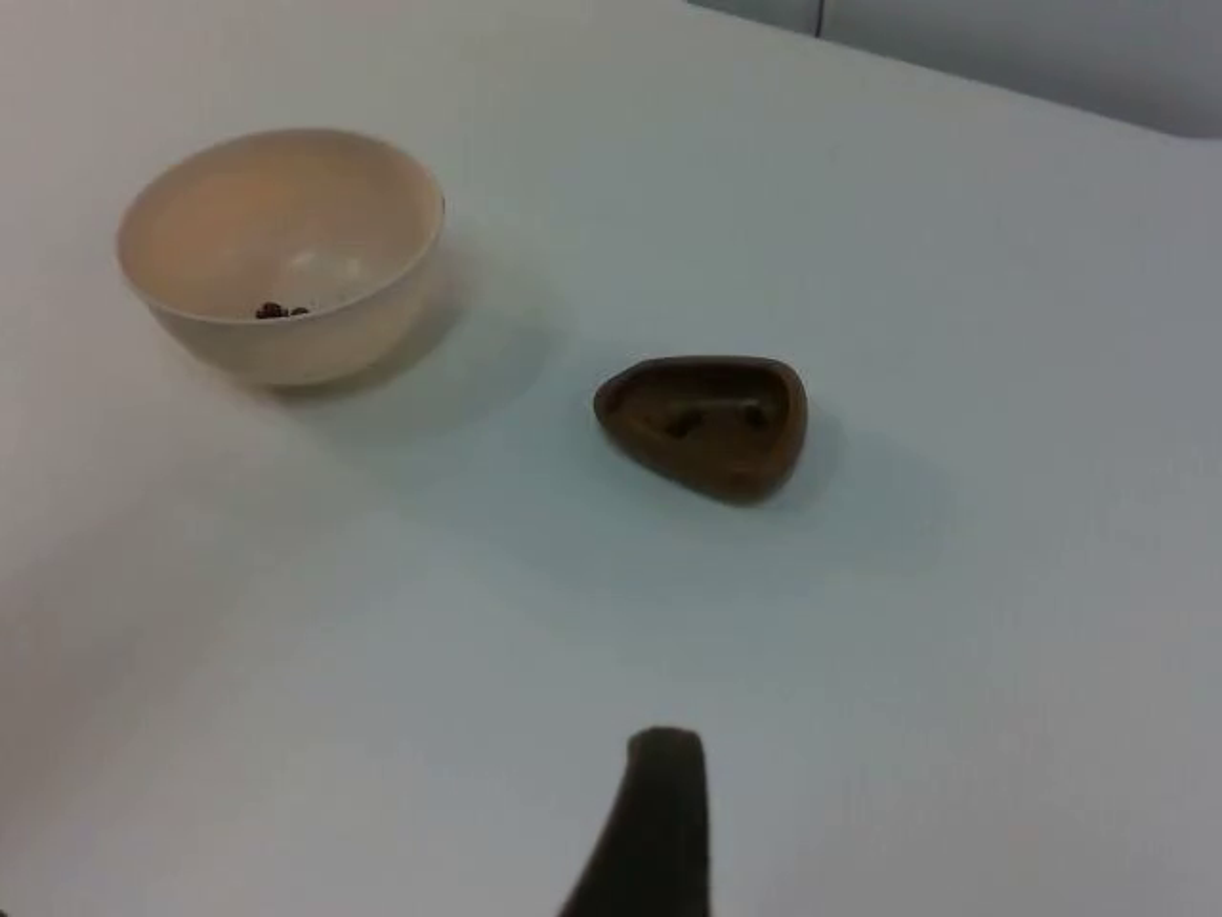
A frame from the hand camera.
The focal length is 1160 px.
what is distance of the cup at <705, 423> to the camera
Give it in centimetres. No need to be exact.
About 53 centimeters
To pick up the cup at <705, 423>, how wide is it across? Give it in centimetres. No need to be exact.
About 9 centimeters
